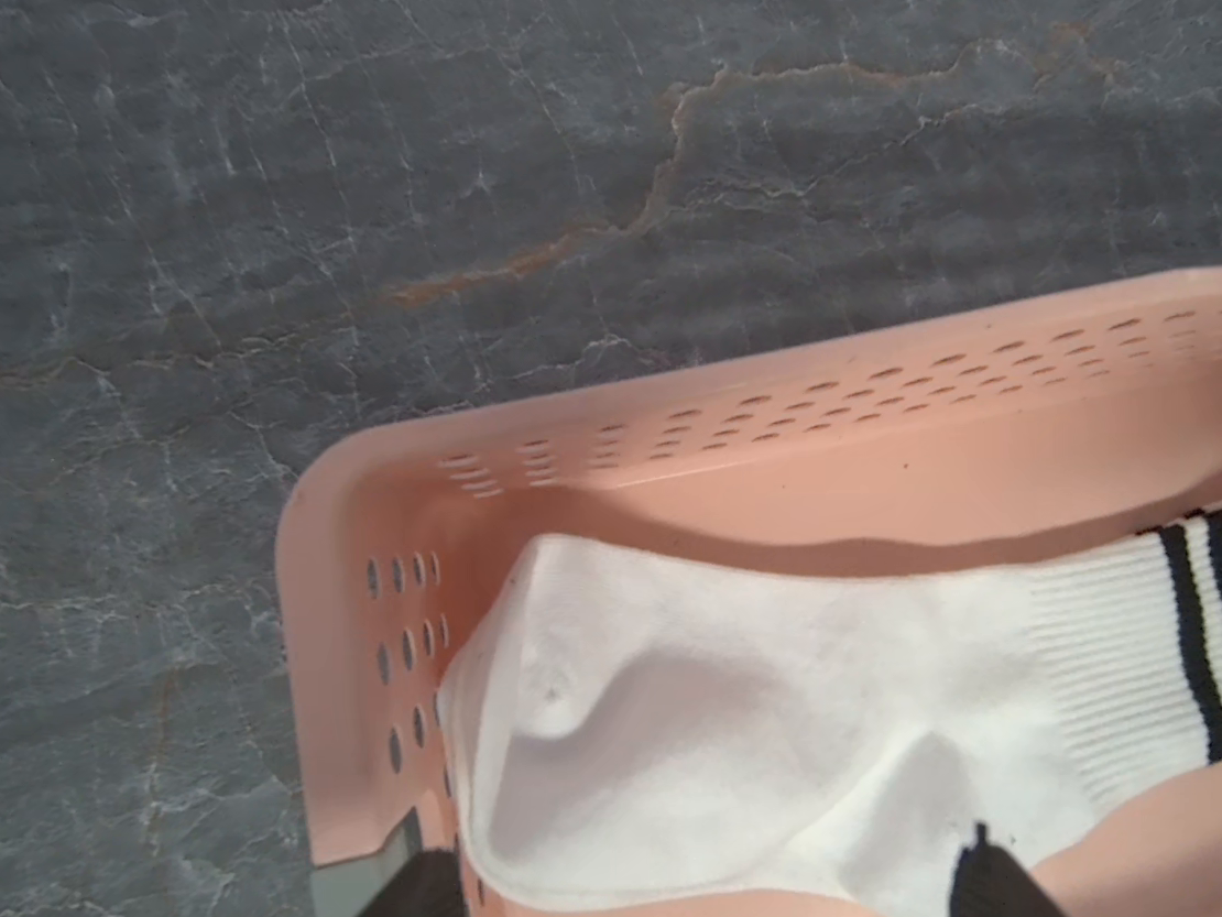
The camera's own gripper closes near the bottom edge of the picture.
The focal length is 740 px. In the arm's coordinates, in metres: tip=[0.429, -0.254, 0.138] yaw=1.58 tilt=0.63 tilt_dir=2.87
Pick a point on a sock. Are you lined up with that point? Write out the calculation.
Sock: at (710, 729)
Spot straight below the gripper: (628, 754)
Offset right in the picture ≈ 0.021 m
Offset up in the picture ≈ 0.003 m
Picture right, in the arm's axes = (cos(yaw), sin(yaw)) = (cos(1.58), sin(1.58)) = (-0.009, 1.000)
Picture up, in the arm's axes = (-sin(yaw), cos(yaw)) = (-1.000, -0.009)
Move = offset right × picture right + offset up × picture up = 0.021 × (-0.009, 1.000) + 0.003 × (-1.000, -0.009) = (-0.003, 0.021) m
New position = tip + move = (0.429, -0.254) + (-0.003, 0.021) = (0.426, -0.233) m
Distance to move = √((-0.003)² + 0.021²) = 0.021 m
Lined up (within 0.02 m)? 0.021 ≥ 0.02, so no
